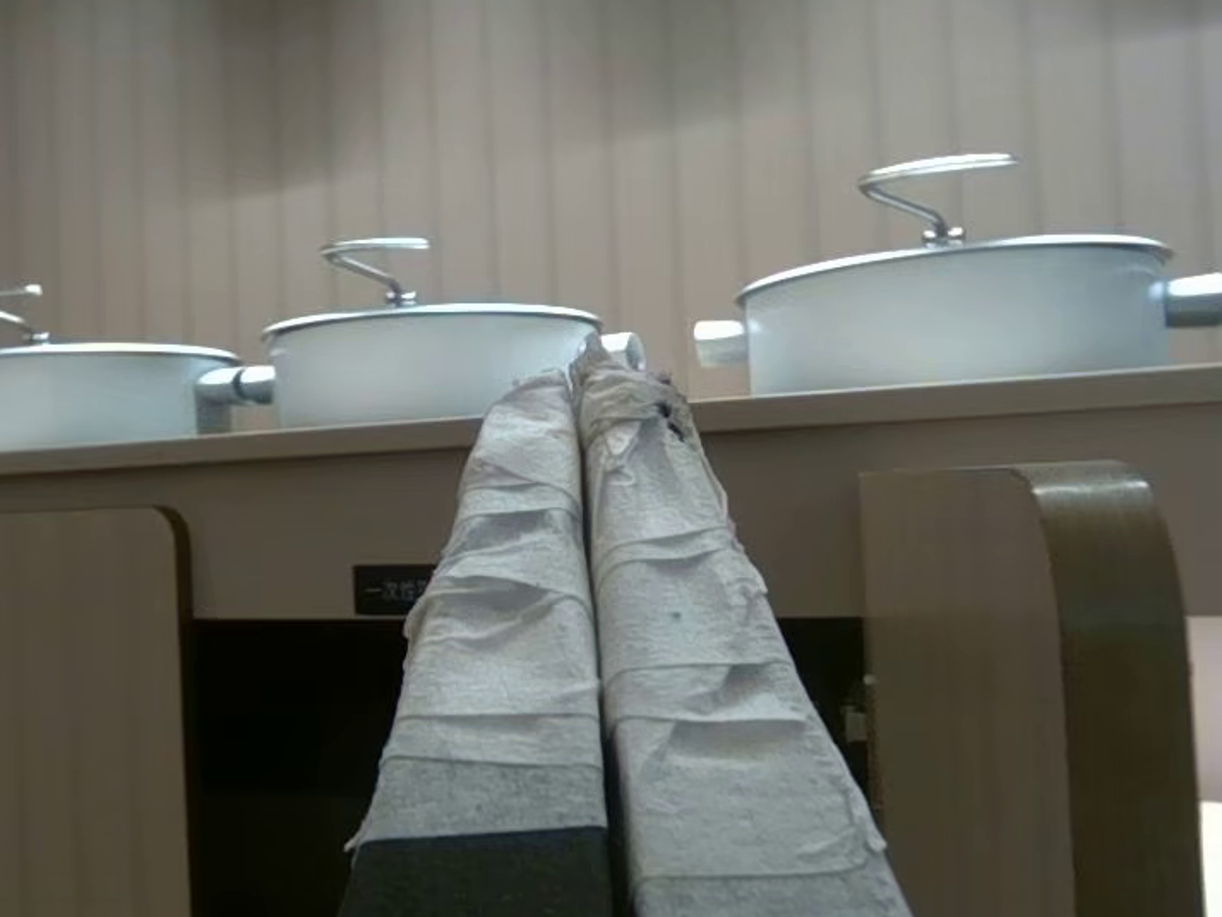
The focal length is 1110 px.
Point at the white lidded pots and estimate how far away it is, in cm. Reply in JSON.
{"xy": [429, 359], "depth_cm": 95.8}
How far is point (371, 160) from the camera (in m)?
1.386
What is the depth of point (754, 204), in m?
1.219
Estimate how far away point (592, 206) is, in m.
1.284
